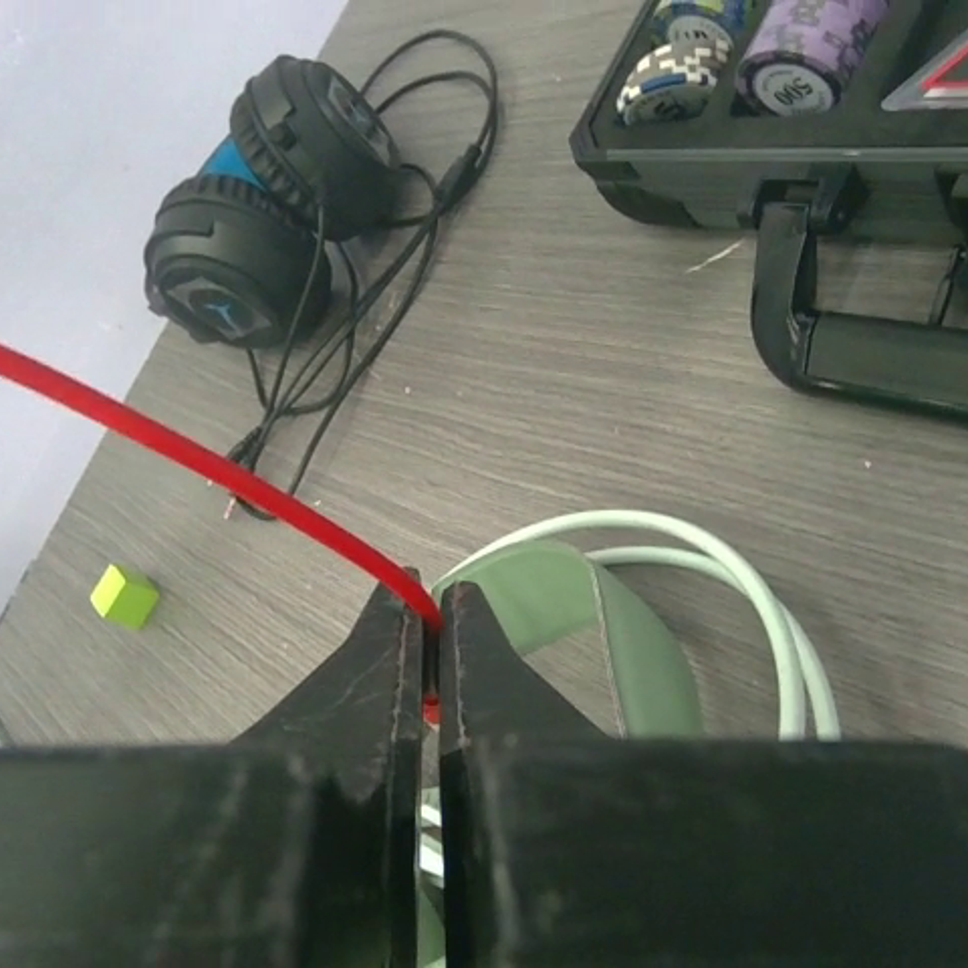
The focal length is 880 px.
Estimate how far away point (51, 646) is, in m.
0.562
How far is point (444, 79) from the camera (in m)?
0.536
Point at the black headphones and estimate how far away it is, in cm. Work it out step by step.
Location: (293, 190)
Endpoints: (190, 332), (360, 94)
Size in the image = √((360 - 190)² + (332 - 94)²) = 292 px
Physical size ≈ 16.4 cm
Distance = focal length · physical size / size in the image = 880 · 16.4 / 292 = 49.4 cm
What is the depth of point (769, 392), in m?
0.307
